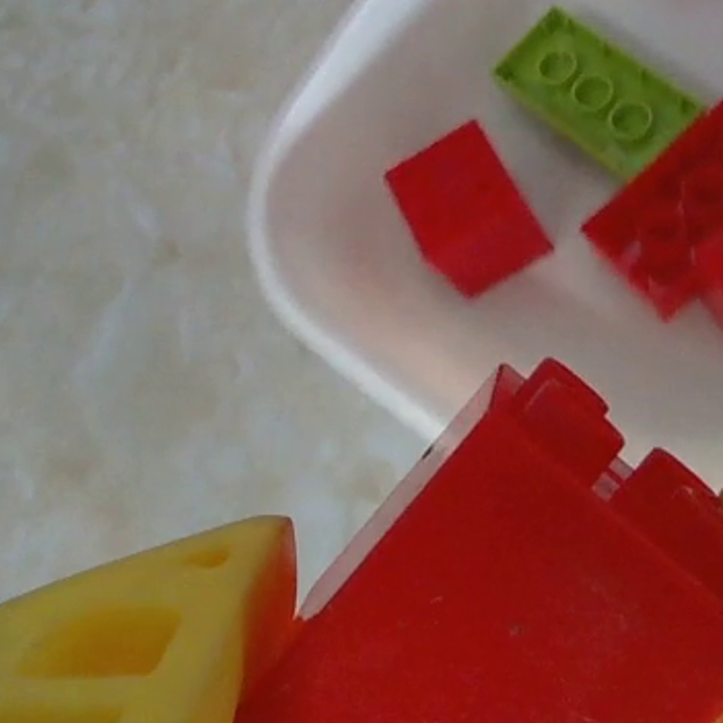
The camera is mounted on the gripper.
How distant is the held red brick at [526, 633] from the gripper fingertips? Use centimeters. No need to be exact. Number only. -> 3
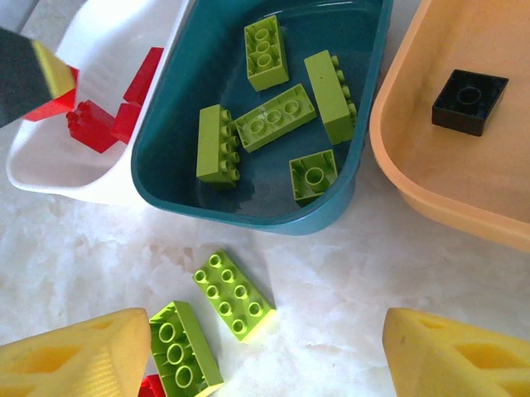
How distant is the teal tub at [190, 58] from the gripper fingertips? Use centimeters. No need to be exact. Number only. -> 25
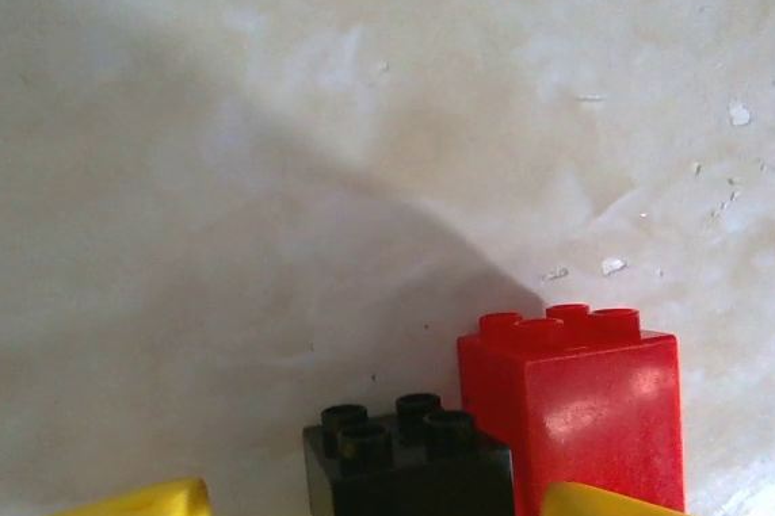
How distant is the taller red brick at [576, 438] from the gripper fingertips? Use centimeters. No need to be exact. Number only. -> 4
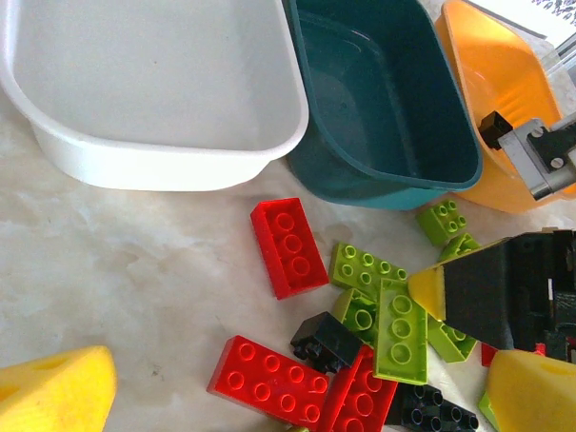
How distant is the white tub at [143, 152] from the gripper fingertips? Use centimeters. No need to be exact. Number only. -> 14
